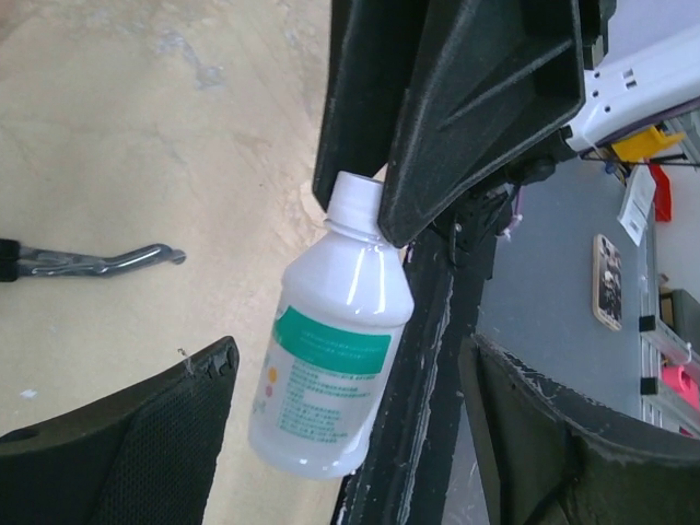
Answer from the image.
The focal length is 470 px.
**Question:** closer to camera: point (136, 97) or point (97, 341)? Return JSON.
**Answer:** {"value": "point (97, 341)"}

**Question:** Any idea how far point (97, 341) is from point (98, 502) in centimetres? Roughly is fine. Return JSON.
**Answer:** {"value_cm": 26}

**Question:** Hey, which is nearer the camera, point (628, 296) or point (98, 502)? Return JSON.
**Answer:** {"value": "point (98, 502)"}

**Question:** Work out how far point (136, 97) is from point (35, 420). Give it in centimetres. Roughly is fine. Return JSON.
**Answer:** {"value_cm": 23}

**Question:** What is the depth value of point (35, 420) in centimetres? Roughly is fine. Return JSON.
**Answer:** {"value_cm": 28}

**Question:** Point (375, 47) — depth in centimetres? Roughly is fine. Return JSON.
**Answer:** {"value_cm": 15}

**Question:** Point (521, 446): less than 20 cm from camera? Return JSON.
**Answer:** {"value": true}

